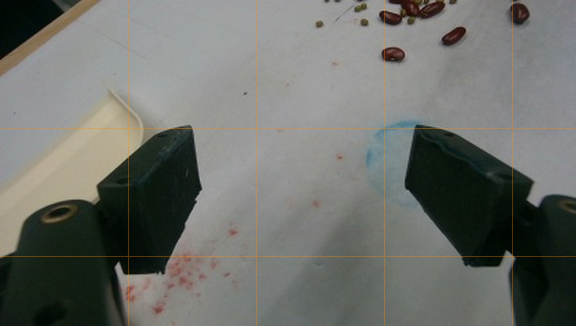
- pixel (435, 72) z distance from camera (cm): 17.4
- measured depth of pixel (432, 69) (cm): 17.5
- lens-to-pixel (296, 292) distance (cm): 13.4
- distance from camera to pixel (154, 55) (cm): 25.9
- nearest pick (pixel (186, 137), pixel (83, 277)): pixel (83, 277)
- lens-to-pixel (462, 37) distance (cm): 18.2
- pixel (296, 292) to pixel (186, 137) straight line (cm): 8.5
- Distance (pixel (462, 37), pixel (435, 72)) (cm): 3.3
